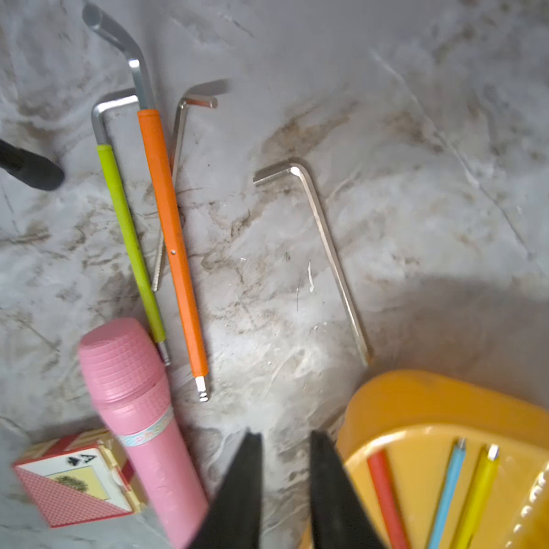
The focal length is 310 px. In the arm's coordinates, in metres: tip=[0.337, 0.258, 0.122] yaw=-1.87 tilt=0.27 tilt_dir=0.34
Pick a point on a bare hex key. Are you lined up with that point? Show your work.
Bare hex key: pixel (329, 255)
Going straight down, the gripper lands at: (316, 313)
Gap right in the picture ~ 0.007 m
Gap up in the picture ~ 0.036 m
Picture right, in the arm's axes = (cos(yaw), sin(yaw)) = (cos(-1.87), sin(-1.87)) = (-0.295, -0.956)
Picture up, in the arm's axes = (-sin(yaw), cos(yaw)) = (0.956, -0.295)
Move = gap right * picture right + gap up * picture up = 0.007 * (-0.295, -0.956) + 0.036 * (0.956, -0.295) = (0.032, -0.017) m
Goal = tip + move = (0.337, 0.258) + (0.032, -0.017) = (0.369, 0.241) m
Distance to move = sqrt(0.032**2 + (-0.017)**2) = 0.036 m
Lined up (within 0.02 m)? 0.036 >= 0.02, so no
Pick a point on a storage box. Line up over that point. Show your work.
Storage box: pixel (401, 409)
Going straight down, the gripper lands at: (316, 313)
Gap right in the picture ~ 0.047 m
Gap up in the picture ~ -0.026 m
Picture right, in the arm's axes = (cos(yaw), sin(yaw)) = (cos(-1.87), sin(-1.87)) = (-0.295, -0.956)
Picture up, in the arm's axes = (-sin(yaw), cos(yaw)) = (0.956, -0.295)
Move = gap right * picture right + gap up * picture up = 0.047 * (-0.295, -0.956) + (-0.026) * (0.956, -0.295) = (-0.039, -0.037) m
Goal = tip + move = (0.337, 0.258) + (-0.039, -0.037) = (0.298, 0.221) m
Distance to move = sqrt((-0.039)**2 + (-0.037)**2) = 0.054 m
Lined up before moving (within 0.02 m)? 0.054 >= 0.02, so no
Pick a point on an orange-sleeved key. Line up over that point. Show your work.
Orange-sleeved key: pixel (170, 227)
Going straight down, the gripper lands at: (316, 313)
Gap right in the picture ~ -0.087 m
Gap up in the picture ~ 0.051 m
Picture right, in the arm's axes = (cos(yaw), sin(yaw)) = (cos(-1.87), sin(-1.87)) = (-0.295, -0.956)
Picture up, in the arm's axes = (-sin(yaw), cos(yaw)) = (0.956, -0.295)
Move = gap right * picture right + gap up * picture up = -0.087 * (-0.295, -0.956) + 0.051 * (0.956, -0.295) = (0.074, 0.068) m
Goal = tip + move = (0.337, 0.258) + (0.074, 0.068) = (0.411, 0.326) m
Distance to move = sqrt(0.074**2 + 0.068**2) = 0.100 m
Lined up before moving (within 0.02 m)? 0.100 >= 0.02, so no
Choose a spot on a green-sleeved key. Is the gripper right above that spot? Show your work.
Green-sleeved key: pixel (127, 227)
Going straight down, the gripper lands at: (316, 313)
Gap right in the picture ~ -0.120 m
Gap up in the picture ~ 0.050 m
Picture right, in the arm's axes = (cos(yaw), sin(yaw)) = (cos(-1.87), sin(-1.87)) = (-0.295, -0.956)
Picture up, in the arm's axes = (-sin(yaw), cos(yaw)) = (0.956, -0.295)
Move = gap right * picture right + gap up * picture up = -0.120 * (-0.295, -0.956) + 0.050 * (0.956, -0.295) = (0.083, 0.100) m
Goal = tip + move = (0.337, 0.258) + (0.083, 0.100) = (0.420, 0.358) m
Distance to move = sqrt(0.083**2 + 0.100**2) = 0.130 m
Lined up (within 0.02 m)? 0.130 >= 0.02, so no
